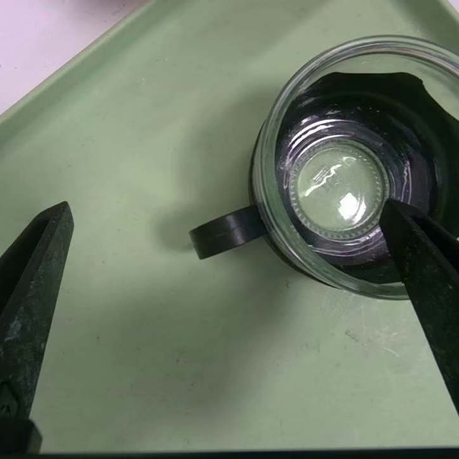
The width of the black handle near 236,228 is 1.1 cm.
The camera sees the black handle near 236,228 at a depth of 13.0 cm.
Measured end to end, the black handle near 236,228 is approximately 2.4 cm.
